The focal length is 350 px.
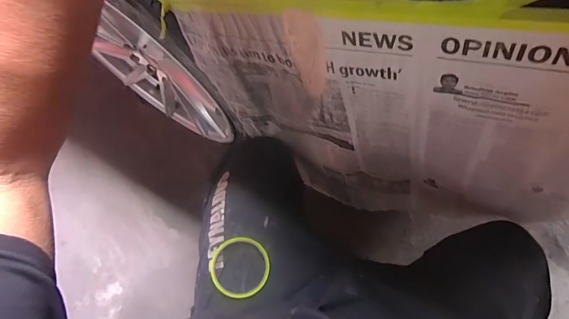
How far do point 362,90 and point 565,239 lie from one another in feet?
2.995

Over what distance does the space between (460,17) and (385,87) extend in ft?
0.342

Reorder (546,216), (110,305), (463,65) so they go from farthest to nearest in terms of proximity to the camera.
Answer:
1. (110,305)
2. (546,216)
3. (463,65)

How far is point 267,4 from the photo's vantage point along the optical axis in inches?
13.00

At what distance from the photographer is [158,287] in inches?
33.94

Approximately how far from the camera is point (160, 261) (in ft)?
2.917

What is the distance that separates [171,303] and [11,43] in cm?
78.2

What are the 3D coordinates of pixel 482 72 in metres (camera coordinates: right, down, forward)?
(0.166, -0.073, 0.292)

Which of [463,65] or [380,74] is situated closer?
[463,65]

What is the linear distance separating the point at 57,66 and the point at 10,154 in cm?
6.7

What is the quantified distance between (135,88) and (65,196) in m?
0.335

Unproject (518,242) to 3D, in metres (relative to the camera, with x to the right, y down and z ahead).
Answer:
(0.373, 0.133, 0.558)

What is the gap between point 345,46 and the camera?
33.2 centimetres

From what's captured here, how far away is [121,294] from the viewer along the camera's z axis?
33.44 inches

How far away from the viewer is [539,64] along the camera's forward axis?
0.265 metres

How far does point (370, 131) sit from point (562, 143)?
0.638ft

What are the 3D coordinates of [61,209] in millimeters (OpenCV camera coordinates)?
(-569, 128, 895)

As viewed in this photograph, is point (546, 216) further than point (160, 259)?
No

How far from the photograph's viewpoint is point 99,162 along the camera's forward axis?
39.38 inches

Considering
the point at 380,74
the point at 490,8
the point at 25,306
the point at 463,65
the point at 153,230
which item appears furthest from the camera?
the point at 153,230

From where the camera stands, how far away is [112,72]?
0.894 m

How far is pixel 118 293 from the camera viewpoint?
2.785 ft
